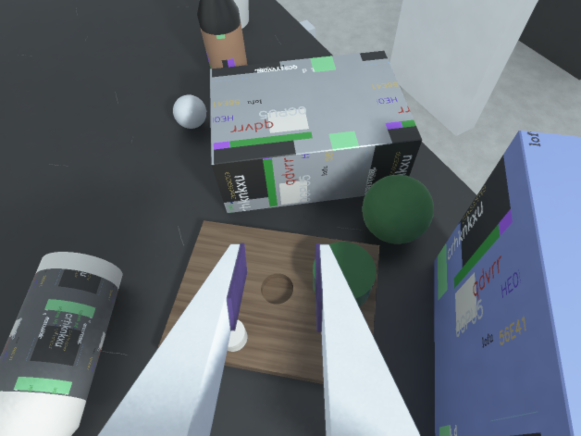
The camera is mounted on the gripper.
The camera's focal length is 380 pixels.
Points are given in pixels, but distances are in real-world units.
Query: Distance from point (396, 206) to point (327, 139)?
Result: 88mm
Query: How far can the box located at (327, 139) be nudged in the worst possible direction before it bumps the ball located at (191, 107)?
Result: 18mm
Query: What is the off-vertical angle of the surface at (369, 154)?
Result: 0 degrees
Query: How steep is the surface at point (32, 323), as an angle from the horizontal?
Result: 4 degrees
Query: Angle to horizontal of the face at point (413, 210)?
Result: 37 degrees
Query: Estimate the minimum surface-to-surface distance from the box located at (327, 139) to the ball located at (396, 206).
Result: 9mm
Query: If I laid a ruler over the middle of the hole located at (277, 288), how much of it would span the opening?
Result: 30mm
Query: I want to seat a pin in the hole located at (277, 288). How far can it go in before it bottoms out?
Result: 11mm
